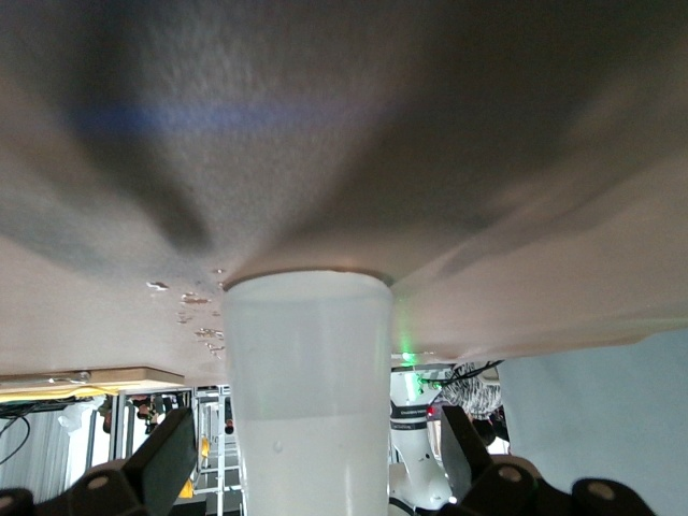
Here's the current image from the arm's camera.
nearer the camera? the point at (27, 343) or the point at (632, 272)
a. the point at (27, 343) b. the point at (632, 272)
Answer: b.
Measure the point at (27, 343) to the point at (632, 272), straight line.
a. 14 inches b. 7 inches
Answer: a.
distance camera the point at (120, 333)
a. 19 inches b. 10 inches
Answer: b.
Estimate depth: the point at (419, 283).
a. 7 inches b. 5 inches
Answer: a.
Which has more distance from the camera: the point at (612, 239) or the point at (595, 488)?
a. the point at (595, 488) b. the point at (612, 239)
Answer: b.
